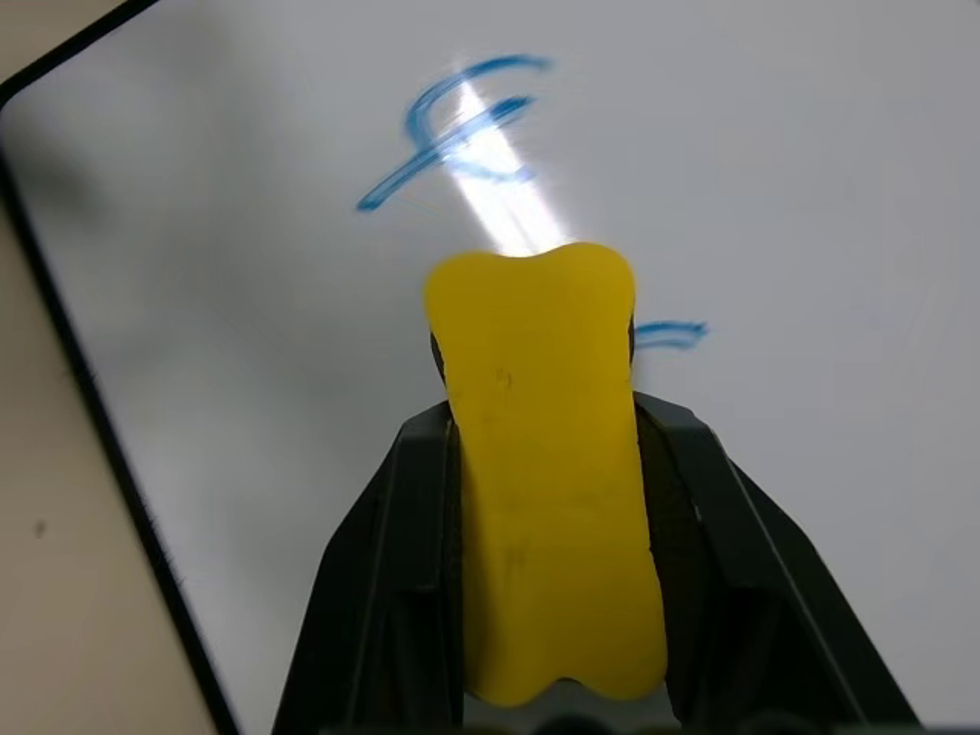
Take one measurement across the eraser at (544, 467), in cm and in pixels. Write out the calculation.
True size ≈ 6.0 cm
Edge pixels: (526, 257), (563, 677)
Size in the image = √((563 - 526)² + (677 - 257)²) = 422 px
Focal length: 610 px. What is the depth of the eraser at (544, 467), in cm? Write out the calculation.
Distance = focal length × true size / size in the image = 610 × 6.0 / 422 = 8.7 cm
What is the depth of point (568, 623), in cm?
7.6
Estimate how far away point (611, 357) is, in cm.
8.9
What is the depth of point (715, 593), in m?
0.063
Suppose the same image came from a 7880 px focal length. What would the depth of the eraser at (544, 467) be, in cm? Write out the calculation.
Distance = focal length × true size / size in the image = 7880 × 6.0 / 422 = 112.0 cm
